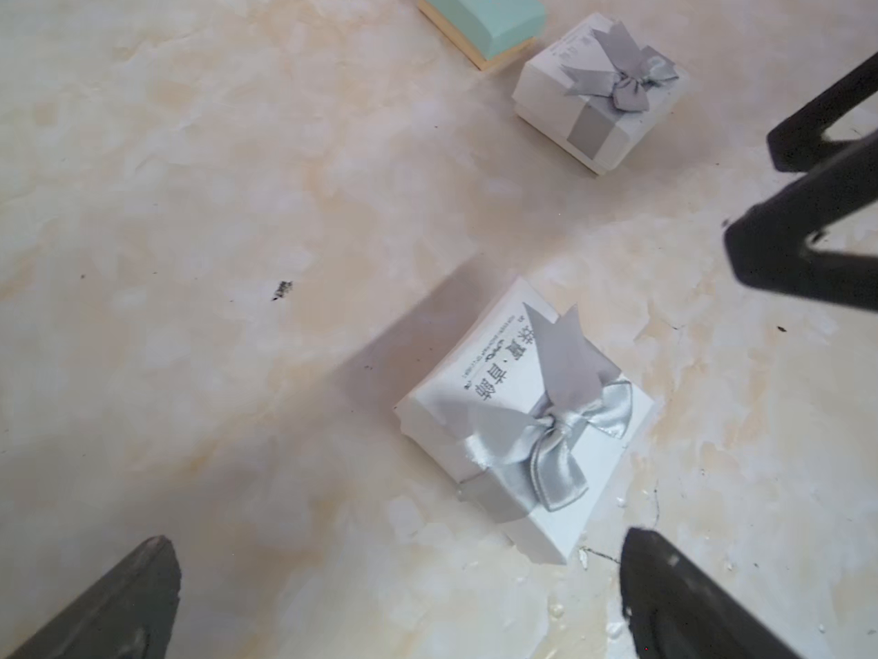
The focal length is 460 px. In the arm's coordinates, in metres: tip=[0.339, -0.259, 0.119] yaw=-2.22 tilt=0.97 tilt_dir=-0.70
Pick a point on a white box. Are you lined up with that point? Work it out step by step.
White box: pixel (438, 411)
Where the gripper would land if it went straight down: (377, 565)
Offset right in the picture ~ 0.019 m
Offset up in the picture ~ 0.046 m
Picture right, in the arm's axes = (cos(yaw), sin(yaw)) = (cos(-2.22), sin(-2.22)) = (-0.605, -0.797)
Picture up, in the arm's axes = (-sin(yaw), cos(yaw)) = (0.797, -0.605)
Move = offset right * picture right + offset up * picture up = 0.019 * (-0.605, -0.797) + 0.046 * (0.797, -0.605) = (0.025, -0.043) m
Goal = tip + move = (0.339, -0.259) + (0.025, -0.043) = (0.364, -0.302) m
Distance to move = sqrt(0.025**2 + (-0.043)**2) = 0.050 m
Lined up (within 0.02 m)? 0.050 >= 0.02, so no
